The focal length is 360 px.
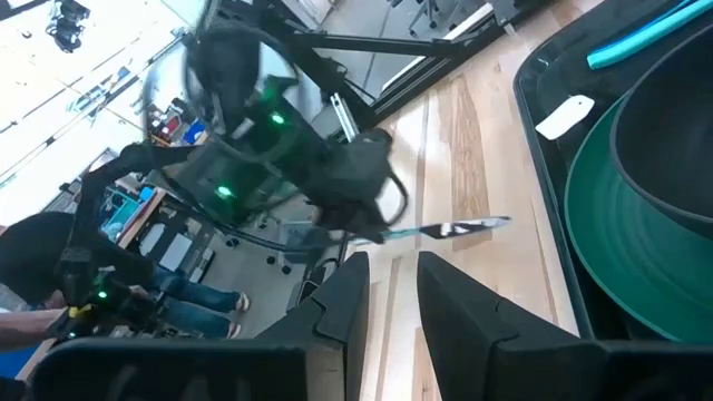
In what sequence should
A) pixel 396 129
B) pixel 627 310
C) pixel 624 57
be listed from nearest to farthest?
pixel 627 310
pixel 624 57
pixel 396 129

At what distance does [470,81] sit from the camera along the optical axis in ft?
1.899

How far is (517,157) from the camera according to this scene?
0.397 m

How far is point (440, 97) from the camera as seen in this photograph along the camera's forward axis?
24.67 inches

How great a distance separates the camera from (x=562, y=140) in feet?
1.144

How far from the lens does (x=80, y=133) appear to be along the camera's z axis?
142.40 inches

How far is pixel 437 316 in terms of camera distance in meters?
0.086

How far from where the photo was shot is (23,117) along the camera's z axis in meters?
3.366

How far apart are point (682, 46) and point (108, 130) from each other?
14.868ft

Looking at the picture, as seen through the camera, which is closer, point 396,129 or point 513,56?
point 513,56

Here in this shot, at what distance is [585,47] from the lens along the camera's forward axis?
416 mm

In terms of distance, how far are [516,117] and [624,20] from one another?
0.147 meters

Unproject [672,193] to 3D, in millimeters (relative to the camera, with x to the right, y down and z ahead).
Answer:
(187, -5, 212)

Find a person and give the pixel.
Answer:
(45, 267)

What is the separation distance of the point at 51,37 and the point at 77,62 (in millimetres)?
269

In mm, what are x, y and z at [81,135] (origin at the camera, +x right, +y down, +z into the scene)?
(-2781, -678, 3624)

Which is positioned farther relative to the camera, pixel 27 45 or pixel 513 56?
pixel 27 45

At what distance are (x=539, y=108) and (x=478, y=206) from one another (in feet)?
0.442
